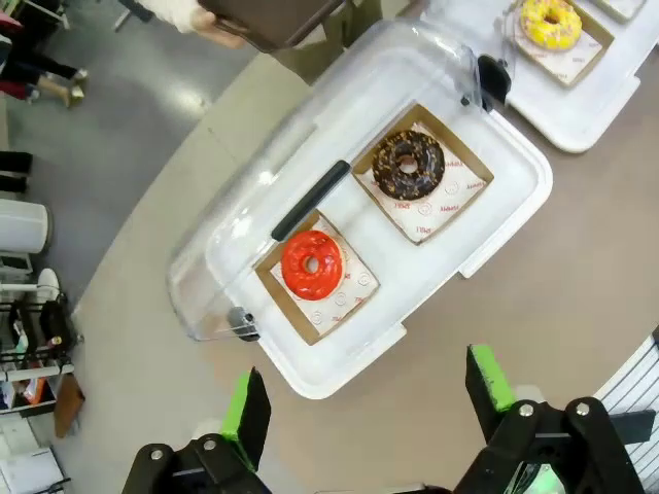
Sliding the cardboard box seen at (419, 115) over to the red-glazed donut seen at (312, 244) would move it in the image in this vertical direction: down.
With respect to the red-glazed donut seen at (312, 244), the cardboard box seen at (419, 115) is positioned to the right in the frame.
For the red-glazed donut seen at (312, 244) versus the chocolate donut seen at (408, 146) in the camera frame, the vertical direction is down.
